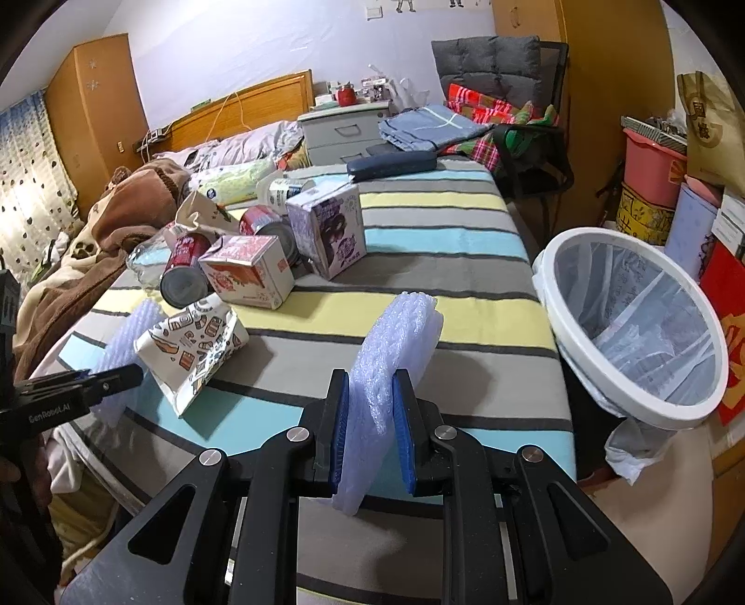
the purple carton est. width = 6 cm.
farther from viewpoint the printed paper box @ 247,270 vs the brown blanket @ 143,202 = The brown blanket.
